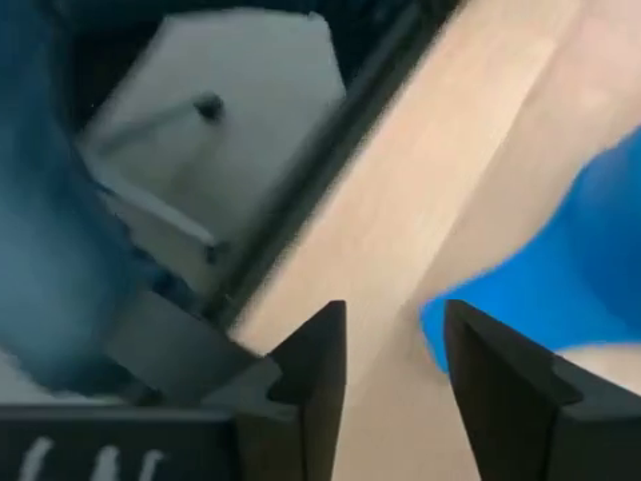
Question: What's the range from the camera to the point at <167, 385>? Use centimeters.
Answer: 13.7 centimeters.

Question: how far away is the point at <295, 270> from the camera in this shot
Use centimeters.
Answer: 15.3 centimeters.

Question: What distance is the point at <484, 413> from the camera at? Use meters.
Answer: 0.078 meters.

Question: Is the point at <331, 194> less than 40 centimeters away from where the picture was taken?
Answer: Yes.

